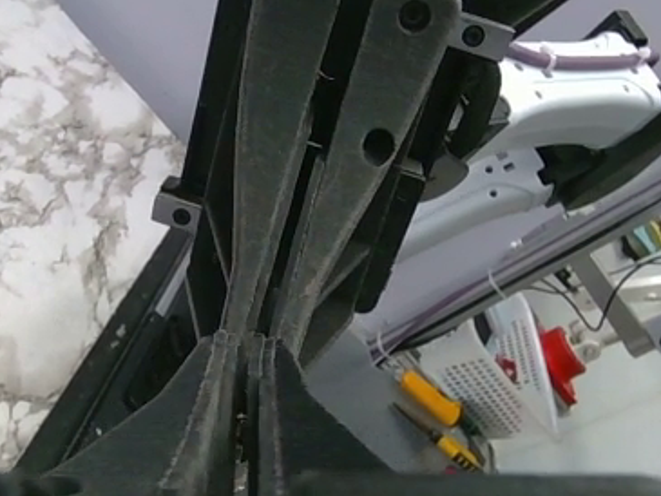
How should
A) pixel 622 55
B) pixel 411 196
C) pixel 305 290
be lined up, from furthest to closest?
1. pixel 622 55
2. pixel 411 196
3. pixel 305 290

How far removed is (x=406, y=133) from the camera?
181 mm

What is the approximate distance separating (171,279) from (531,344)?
761 mm

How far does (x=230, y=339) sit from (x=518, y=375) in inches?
44.46

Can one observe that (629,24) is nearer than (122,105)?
Yes

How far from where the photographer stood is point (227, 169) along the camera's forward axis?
0.660ft

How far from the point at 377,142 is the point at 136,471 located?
4.82 inches

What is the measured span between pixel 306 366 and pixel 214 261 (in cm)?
4.4

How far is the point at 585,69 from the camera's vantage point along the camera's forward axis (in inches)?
17.12

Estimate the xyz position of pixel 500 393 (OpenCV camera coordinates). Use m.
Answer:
(0.242, 0.209, 1.029)

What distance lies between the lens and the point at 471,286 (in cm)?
89.0

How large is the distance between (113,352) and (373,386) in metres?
0.415

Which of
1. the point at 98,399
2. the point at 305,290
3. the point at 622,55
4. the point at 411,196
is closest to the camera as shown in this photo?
the point at 305,290

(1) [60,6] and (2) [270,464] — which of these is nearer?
(2) [270,464]

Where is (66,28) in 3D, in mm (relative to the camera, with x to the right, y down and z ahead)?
(-282, -234, 740)

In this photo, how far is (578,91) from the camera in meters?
0.415

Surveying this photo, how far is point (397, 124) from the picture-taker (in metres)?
0.179

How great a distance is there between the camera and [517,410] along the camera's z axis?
1.043 m

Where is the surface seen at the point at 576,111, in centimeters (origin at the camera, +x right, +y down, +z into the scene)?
(14.2, -7.9, 42.2)

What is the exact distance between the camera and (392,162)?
181mm

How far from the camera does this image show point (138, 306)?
60.4 cm

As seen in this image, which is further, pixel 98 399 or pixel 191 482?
pixel 98 399

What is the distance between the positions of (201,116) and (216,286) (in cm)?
5.2
